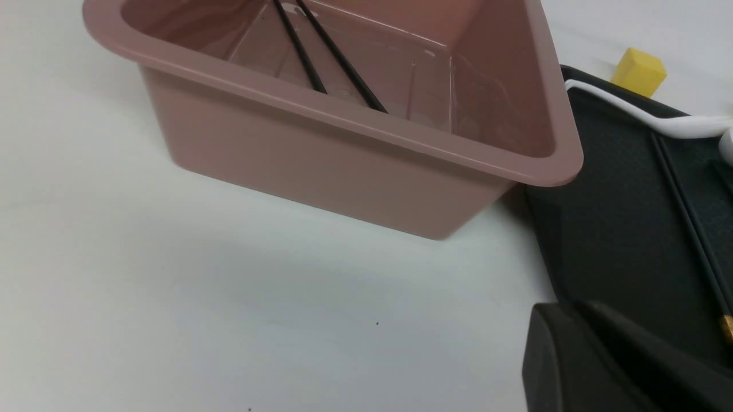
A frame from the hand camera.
Work out how far the surface at x=31, y=287 is from the camera's viewpoint. Roughly 8 inches
is the surface at x=96, y=298 further away than 4 inches from cam Yes
What's the distance to the surface at x=101, y=283 from the camera position? Roughly 9 inches
What is the distance between the camera and the surface at x=347, y=356? Roughly 9 inches
The surface at x=156, y=91 is how far from the camera? Roughly 9 inches
